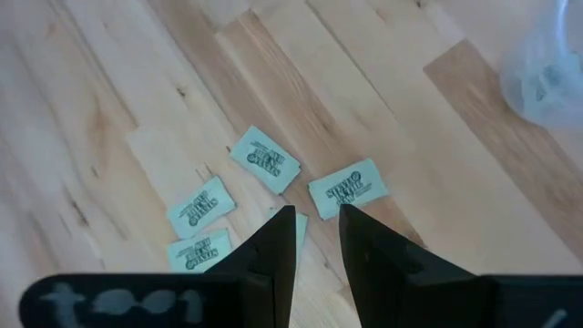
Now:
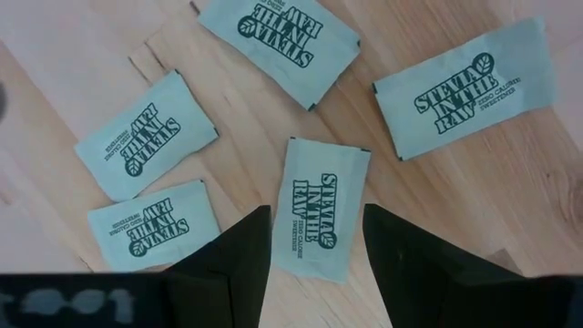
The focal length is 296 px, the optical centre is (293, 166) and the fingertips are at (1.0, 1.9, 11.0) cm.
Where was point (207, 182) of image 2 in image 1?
[228, 229]
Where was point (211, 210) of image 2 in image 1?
[230, 244]
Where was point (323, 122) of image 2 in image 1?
[285, 201]
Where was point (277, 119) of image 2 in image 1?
[263, 199]
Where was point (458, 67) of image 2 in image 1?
[345, 177]
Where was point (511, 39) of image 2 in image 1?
[365, 167]
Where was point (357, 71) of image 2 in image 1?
[300, 178]
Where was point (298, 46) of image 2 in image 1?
[274, 167]
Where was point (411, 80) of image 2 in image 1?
[324, 182]
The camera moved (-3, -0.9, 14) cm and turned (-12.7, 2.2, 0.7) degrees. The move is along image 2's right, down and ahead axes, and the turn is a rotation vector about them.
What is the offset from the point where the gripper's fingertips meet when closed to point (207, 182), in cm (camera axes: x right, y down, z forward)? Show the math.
Match in image 1: (228, 229)
Lens distortion: small, but the parallax is too slight for a reliable depth
Depth by eye ≈ 13.4 cm
Right of the camera = (x - centre x) * depth / focal length = (207 - 293) * 13.4 / 296 = -3.9 cm
Down from the camera = (y - centre y) * depth / focal length = (182 - 166) * 13.4 / 296 = 0.7 cm
Offset = (right, down, depth) - fingertips = (-3.9, 0.7, 13.4) - (1.0, 1.9, 11.0) = (-4.9, -1.2, 2.4) cm
Between the fingers? no
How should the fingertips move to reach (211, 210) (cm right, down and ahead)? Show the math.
Match in image 1: (230, 244)
Lens distortion: small
Corrected for the turn = (230, 244) rotated by (12.7, -2.2, -0.7) degrees = (221, 178)
Parallax in y = 178 - 210 = -32 px
Pixels from centre = 178 - 166 = 12 px
Depth = (focal length * move down - pixels from centre * move ahead) / parallax = (296 * (-0.9) - 12 * 14) / (-32) = (-266.4 - 168) / (-32) = -434.4 / (-32) = 13.6 cm
Right of the camera = (x - centre x) * depth / focal length = (211 - 293) * 13.6 / 296 = -3.8 cm
Down from the camera = (y - centre y) * depth / focal length = (210 - 166) * 13.6 / 296 = 2.0 cm
Offset = (right, down, depth) - fingertips = (-3.8, 2.0, 13.6) - (1.0, 1.9, 11.0) = (-4.8, 0.1, 2.6) cm
Between the fingers? no
